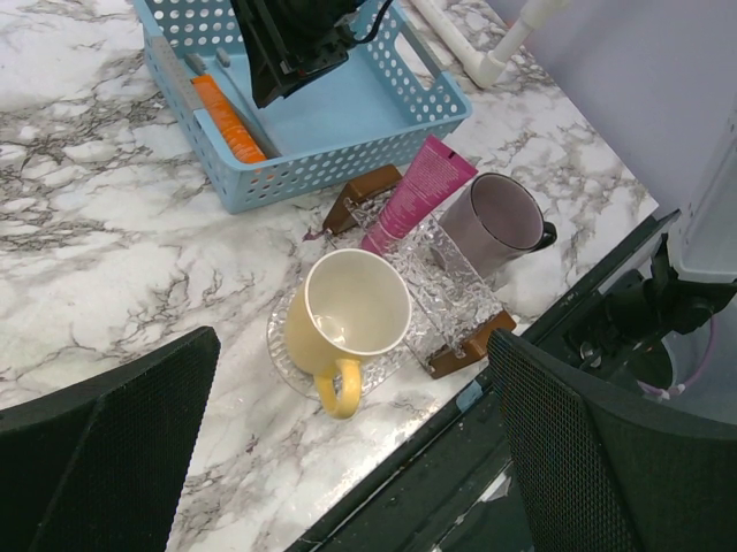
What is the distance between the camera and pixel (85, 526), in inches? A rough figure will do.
about 3 in

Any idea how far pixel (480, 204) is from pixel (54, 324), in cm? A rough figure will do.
about 41 cm

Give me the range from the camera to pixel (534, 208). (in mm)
about 465 mm

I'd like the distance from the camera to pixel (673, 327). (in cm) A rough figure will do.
about 49 cm

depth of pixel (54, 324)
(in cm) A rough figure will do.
about 33 cm

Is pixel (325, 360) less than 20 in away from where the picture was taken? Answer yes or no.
yes

